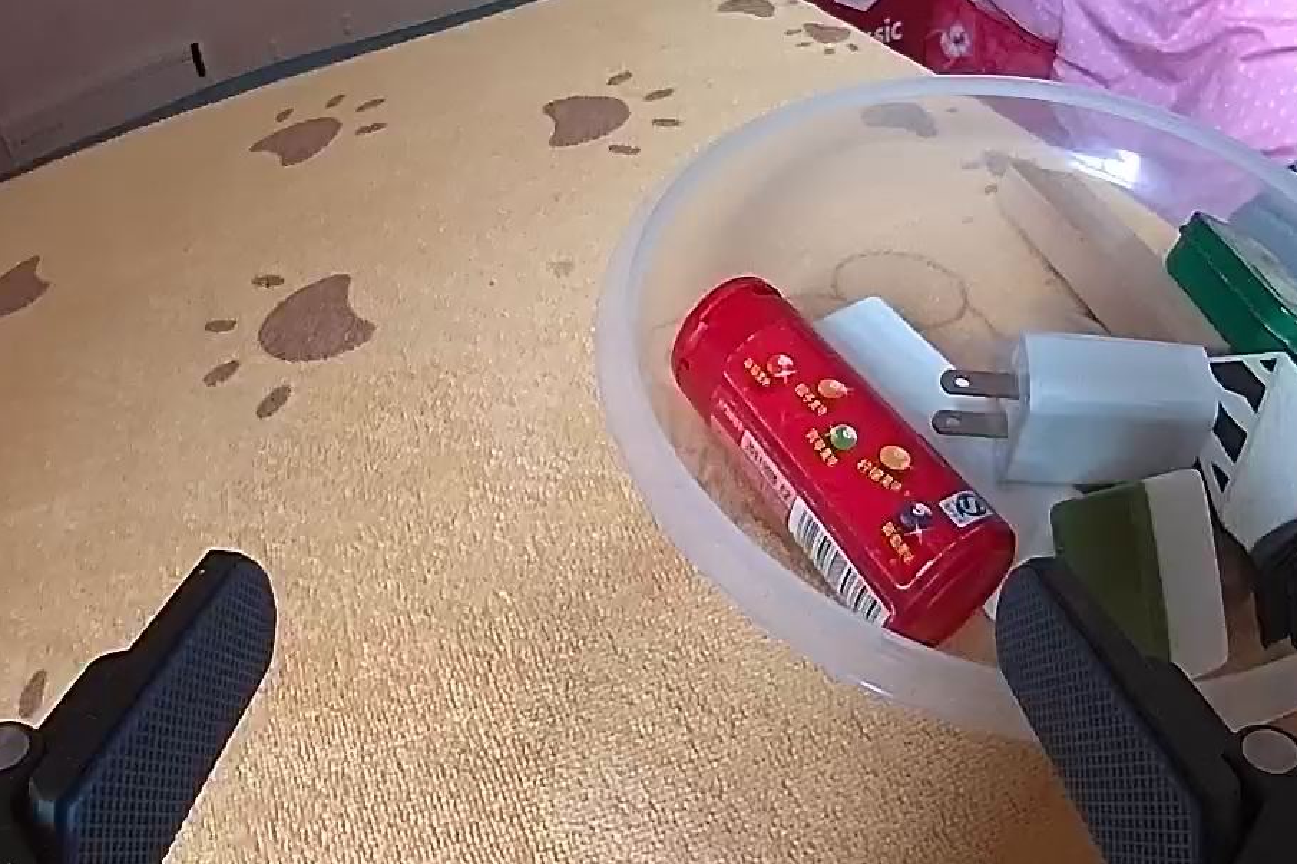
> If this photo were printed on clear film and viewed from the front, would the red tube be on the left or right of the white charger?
Left.
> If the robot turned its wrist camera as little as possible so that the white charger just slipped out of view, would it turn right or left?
Left.
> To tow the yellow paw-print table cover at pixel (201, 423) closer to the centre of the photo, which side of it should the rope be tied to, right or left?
Right.
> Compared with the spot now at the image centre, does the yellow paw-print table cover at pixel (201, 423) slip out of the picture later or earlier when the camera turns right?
Earlier.
